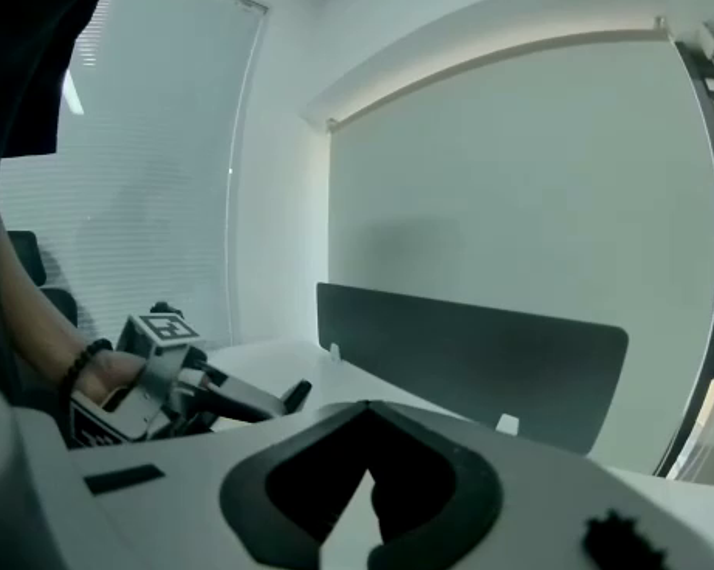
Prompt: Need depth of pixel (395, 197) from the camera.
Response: Pixel (395, 197) sits about 74.7 centimeters away.

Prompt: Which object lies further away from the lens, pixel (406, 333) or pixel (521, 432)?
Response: Pixel (406, 333), by depth.

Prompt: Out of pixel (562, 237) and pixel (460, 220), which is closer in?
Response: Pixel (562, 237).

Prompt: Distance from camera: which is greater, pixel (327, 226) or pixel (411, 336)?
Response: Pixel (327, 226) is farther.

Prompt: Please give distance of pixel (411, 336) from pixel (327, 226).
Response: Around 70.1 centimeters.

